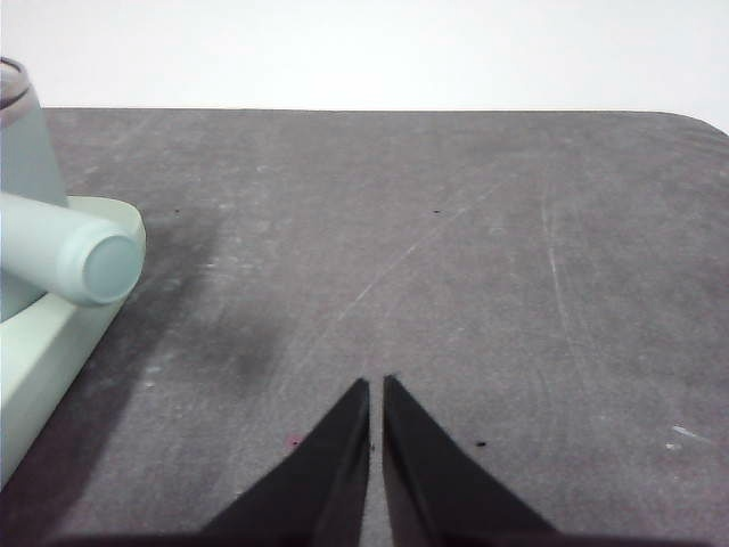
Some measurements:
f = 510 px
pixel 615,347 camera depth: 12.0 inches
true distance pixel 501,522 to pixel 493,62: 26.0 inches
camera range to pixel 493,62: 25.4 inches
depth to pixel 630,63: 25.4 inches
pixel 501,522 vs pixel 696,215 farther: pixel 696,215
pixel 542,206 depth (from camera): 17.9 inches
